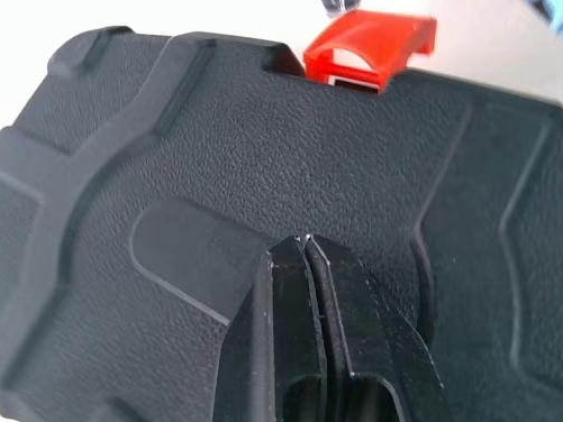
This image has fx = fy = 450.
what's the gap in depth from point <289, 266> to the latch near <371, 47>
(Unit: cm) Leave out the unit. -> 4.6
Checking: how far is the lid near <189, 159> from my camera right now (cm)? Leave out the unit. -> 12.7
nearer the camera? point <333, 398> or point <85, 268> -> point <333, 398>
